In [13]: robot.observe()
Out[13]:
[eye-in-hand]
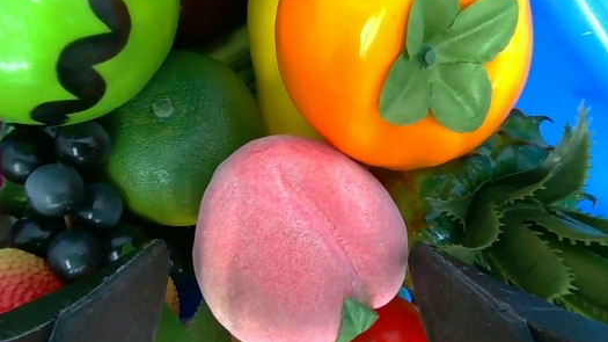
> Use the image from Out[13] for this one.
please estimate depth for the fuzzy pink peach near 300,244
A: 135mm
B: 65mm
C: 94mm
A
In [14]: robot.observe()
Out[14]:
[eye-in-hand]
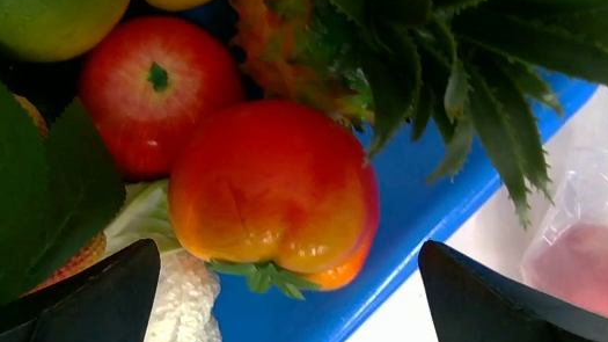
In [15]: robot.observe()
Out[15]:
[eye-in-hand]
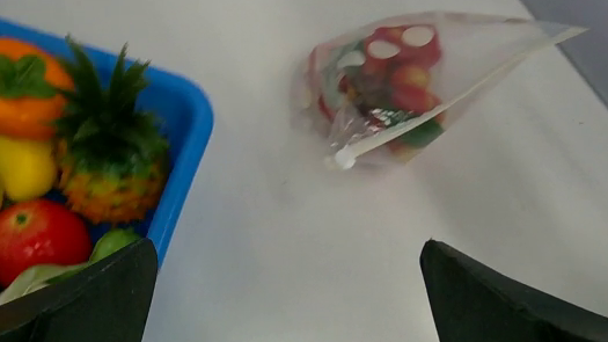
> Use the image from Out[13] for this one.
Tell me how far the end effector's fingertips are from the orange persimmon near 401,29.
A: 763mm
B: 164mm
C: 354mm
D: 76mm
D
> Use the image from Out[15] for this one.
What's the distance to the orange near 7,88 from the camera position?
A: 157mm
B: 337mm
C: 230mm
B
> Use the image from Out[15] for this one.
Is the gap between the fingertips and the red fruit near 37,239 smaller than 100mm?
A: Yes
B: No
B
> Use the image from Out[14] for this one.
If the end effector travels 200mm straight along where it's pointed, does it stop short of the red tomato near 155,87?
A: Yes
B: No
B
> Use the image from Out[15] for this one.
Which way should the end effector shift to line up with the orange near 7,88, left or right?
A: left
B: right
A
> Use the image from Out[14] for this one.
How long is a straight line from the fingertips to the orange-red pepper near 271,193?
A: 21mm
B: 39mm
A
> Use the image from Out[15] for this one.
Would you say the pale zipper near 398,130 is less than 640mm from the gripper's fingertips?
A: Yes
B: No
A
